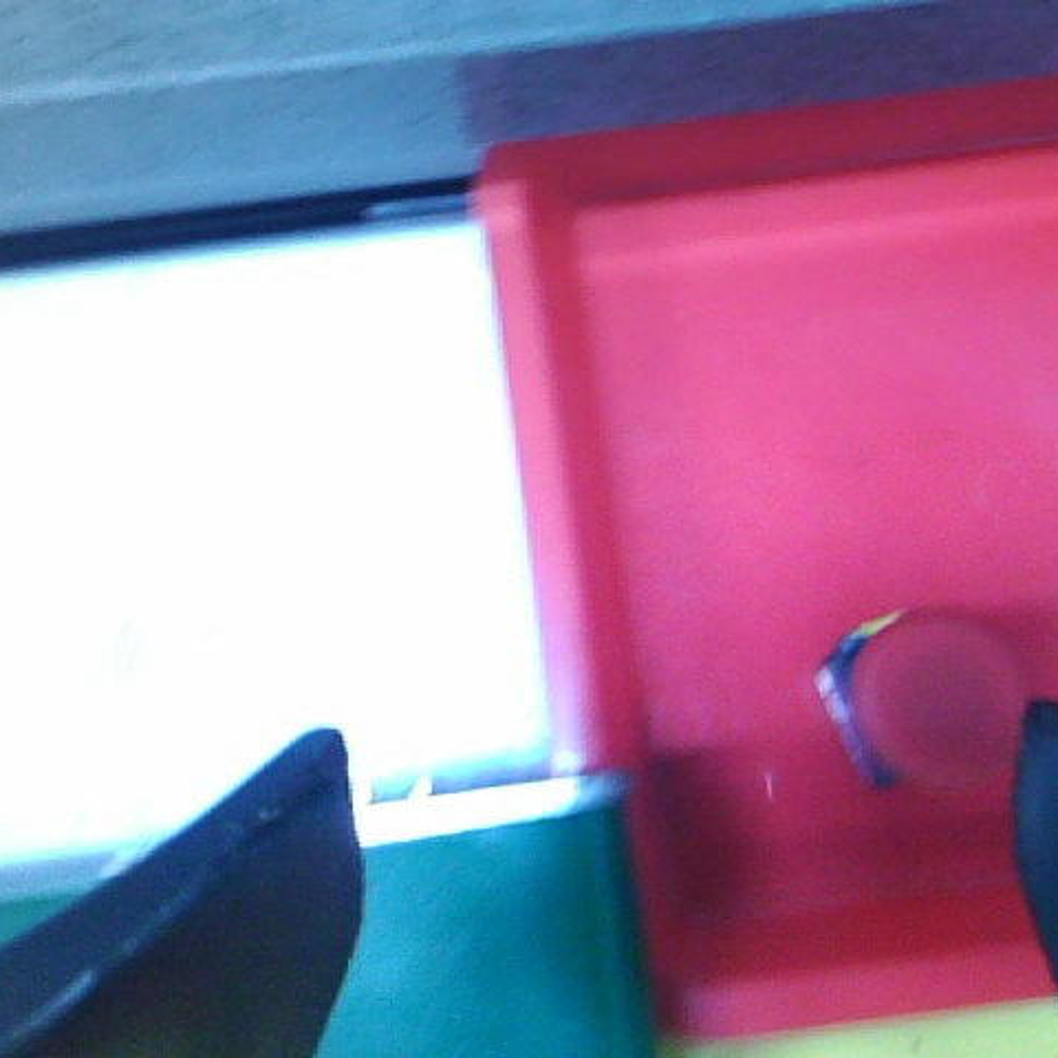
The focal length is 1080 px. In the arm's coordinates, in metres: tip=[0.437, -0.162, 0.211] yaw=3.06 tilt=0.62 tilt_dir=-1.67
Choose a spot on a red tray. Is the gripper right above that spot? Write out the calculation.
Red tray: pixel (851, 362)
Where the gripper would land: (697, 795)
Gap right in the picture ≈ 0.048 m
Gap up in the picture ≈ 0.122 m
Picture right, in the arm's axes = (cos(yaw), sin(yaw)) = (cos(3.06), sin(3.06)) = (-0.997, 0.082)
Picture up, in the arm's axes = (-sin(yaw), cos(yaw)) = (-0.082, -0.997)
Move = gap right × picture right + gap up × picture up = 0.048 × (-0.997, 0.082) + 0.122 × (-0.082, -0.997) = (-0.058, -0.118) m
Goal = tip + move = (0.437, -0.162) + (-0.058, -0.118) = (0.379, -0.280) m
Distance to move = √((-0.058)² + (-0.118)²) = 0.131 m
Lined up (within 0.02 m)? 0.131 ≥ 0.02, so no
